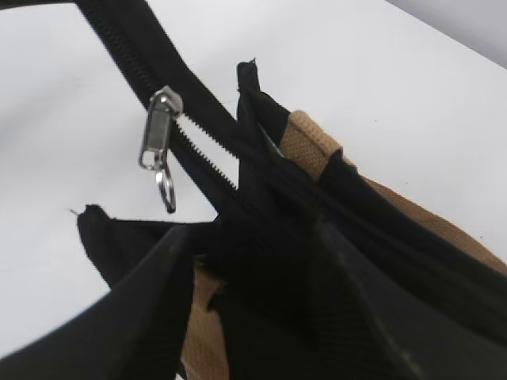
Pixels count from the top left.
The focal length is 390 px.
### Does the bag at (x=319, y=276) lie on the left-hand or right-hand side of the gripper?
Right

